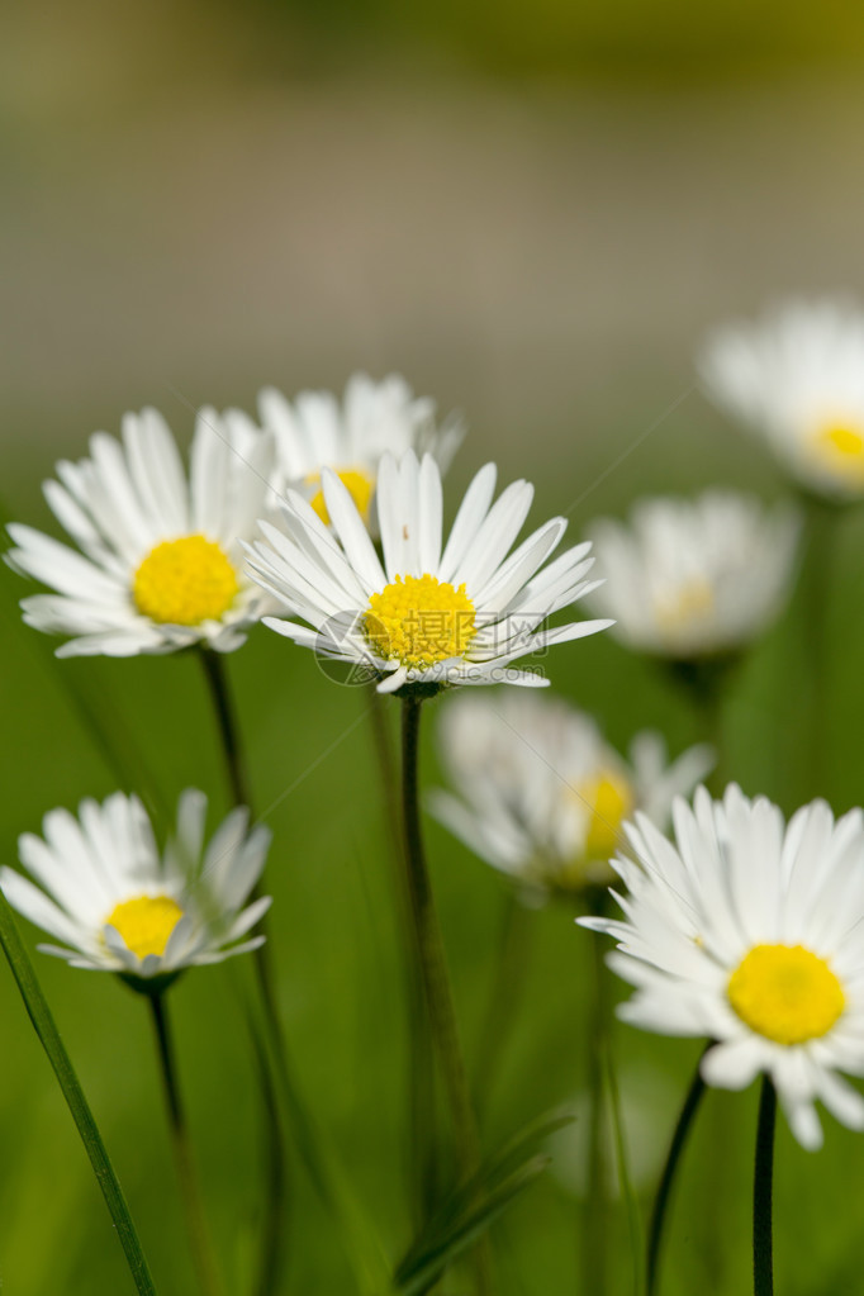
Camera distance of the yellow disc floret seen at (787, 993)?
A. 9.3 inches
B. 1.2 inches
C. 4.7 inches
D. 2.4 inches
C. 4.7 inches
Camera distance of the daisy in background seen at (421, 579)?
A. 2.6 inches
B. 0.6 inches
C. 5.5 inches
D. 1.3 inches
C. 5.5 inches
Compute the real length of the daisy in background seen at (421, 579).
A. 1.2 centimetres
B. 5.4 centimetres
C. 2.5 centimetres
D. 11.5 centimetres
C. 2.5 centimetres
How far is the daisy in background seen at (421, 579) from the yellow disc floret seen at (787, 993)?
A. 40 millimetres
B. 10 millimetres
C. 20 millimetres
A. 40 millimetres
